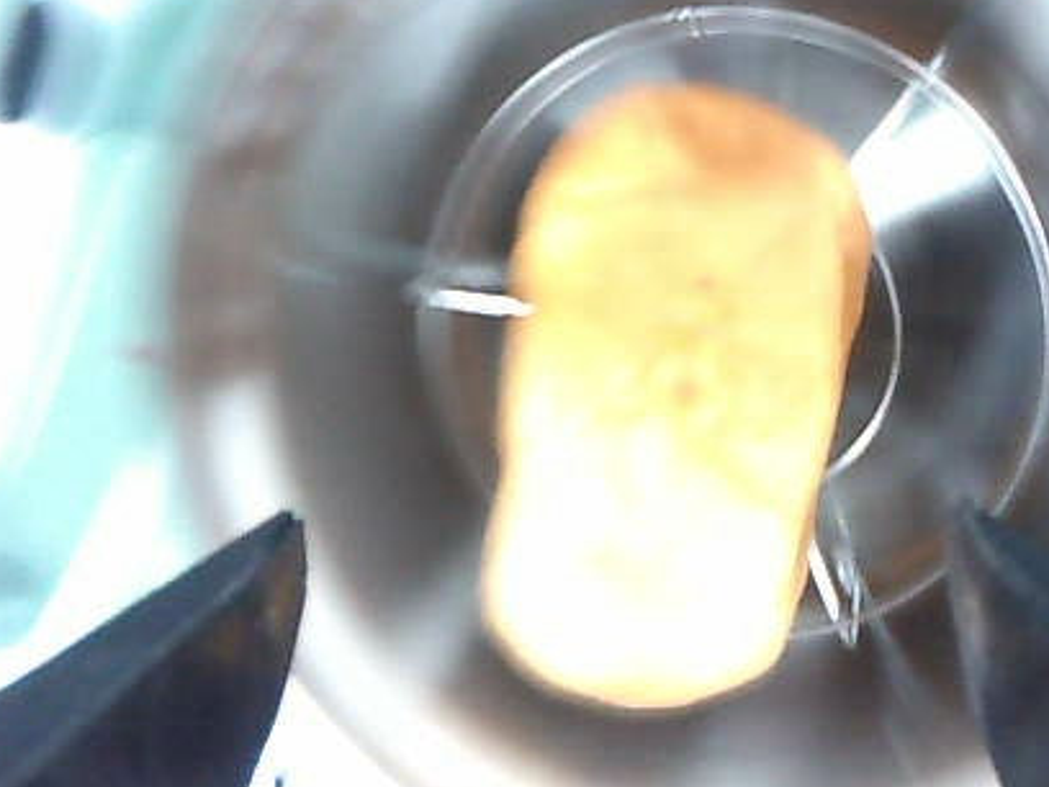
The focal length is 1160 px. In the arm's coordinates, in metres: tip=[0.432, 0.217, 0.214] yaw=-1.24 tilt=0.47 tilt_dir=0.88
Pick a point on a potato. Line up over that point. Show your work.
Potato: at (692, 245)
Where the gripper would land: (697, 492)
Offset right in the image ≈ -0.002 m
Offset up in the image ≈ 0.034 m
Image right, in the arm's axes = (cos(yaw), sin(yaw)) = (cos(-1.24), sin(-1.24)) = (0.325, -0.946)
Image up, in the arm's axes = (-sin(yaw), cos(yaw)) = (0.946, 0.325)
Move = offset right × image right + offset up × image up = -0.002 × (0.325, -0.946) + 0.034 × (0.946, 0.325) = (0.032, 0.013) m
Goal = tip + move = (0.432, 0.217) + (0.032, 0.013) = (0.464, 0.230) m
Length of the move = √(0.032² + 0.013²) = 0.035 m
Lined up already (within 0.02 m)? 0.035 ≥ 0.02, so no
